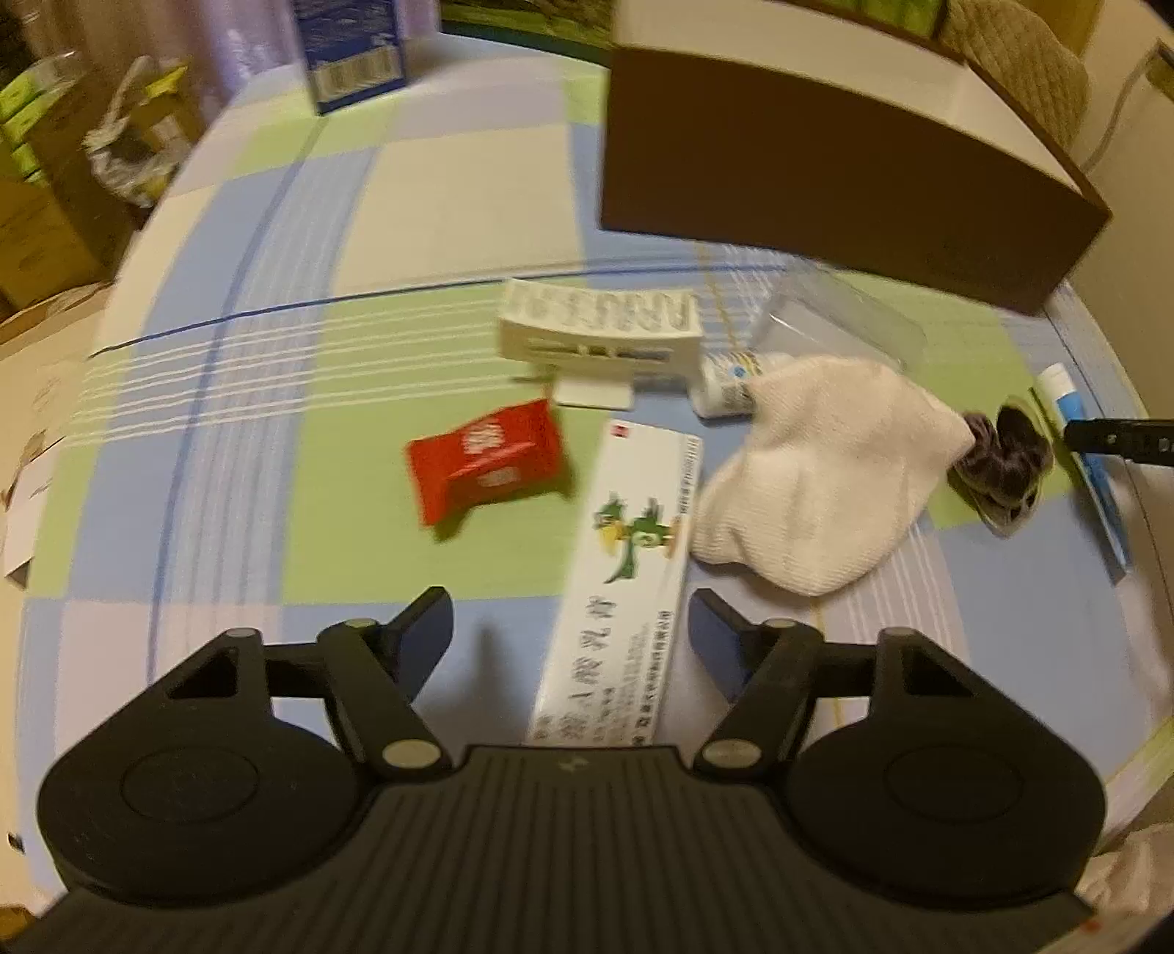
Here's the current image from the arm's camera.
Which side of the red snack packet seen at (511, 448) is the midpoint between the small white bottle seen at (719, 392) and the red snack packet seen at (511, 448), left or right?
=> Right.
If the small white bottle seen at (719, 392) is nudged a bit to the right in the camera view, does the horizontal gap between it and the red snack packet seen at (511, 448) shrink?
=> No.
